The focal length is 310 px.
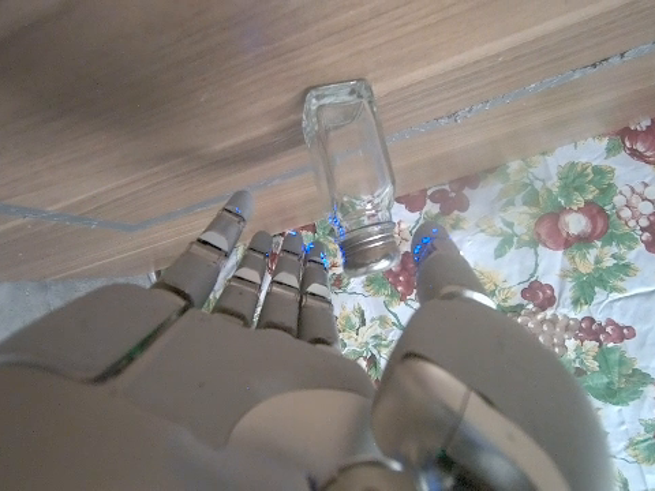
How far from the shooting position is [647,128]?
0.46 m

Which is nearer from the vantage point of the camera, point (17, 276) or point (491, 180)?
point (17, 276)

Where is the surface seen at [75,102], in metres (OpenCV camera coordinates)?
(-0.112, -0.058, 0.135)

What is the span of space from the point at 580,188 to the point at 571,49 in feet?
1.14

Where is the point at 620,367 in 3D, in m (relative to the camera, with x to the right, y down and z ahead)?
(0.418, 0.163, 0.442)

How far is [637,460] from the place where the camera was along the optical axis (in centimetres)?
42.9

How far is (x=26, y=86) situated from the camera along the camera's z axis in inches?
4.71

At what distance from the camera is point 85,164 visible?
180 mm

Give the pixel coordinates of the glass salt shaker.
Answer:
(350, 169)

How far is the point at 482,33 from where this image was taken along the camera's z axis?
0.17 meters

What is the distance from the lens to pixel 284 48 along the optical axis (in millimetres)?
138

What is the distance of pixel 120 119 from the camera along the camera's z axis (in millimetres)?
152

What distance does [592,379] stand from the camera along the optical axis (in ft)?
1.47

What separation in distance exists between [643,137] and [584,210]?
125 mm

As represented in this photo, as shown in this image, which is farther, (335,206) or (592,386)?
(592,386)

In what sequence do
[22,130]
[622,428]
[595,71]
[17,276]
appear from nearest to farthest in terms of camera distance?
[22,130], [595,71], [17,276], [622,428]

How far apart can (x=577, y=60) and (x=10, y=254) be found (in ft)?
1.66

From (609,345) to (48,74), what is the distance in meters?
0.64
